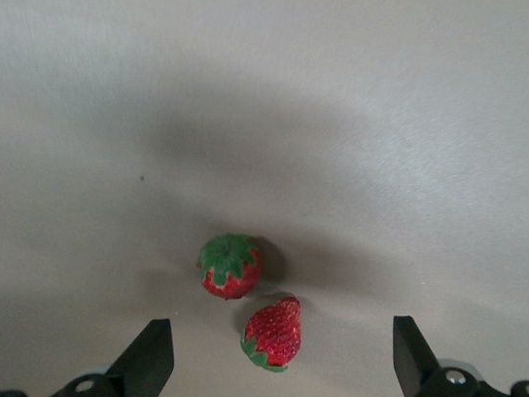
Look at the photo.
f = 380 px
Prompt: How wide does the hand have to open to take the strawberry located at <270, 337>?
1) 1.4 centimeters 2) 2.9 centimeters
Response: 2

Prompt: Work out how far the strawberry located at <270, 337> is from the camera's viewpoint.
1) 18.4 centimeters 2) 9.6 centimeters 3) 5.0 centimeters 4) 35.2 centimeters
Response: 1

